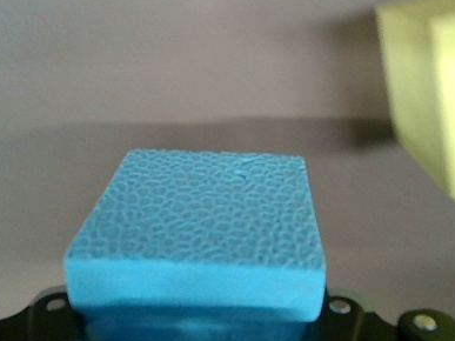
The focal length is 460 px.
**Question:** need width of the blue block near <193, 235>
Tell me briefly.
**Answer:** The real width of the blue block near <193, 235> is roughly 60 mm.

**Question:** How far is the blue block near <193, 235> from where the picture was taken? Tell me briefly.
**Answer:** The estimated depth of the blue block near <193, 235> from the camera is 112 mm.

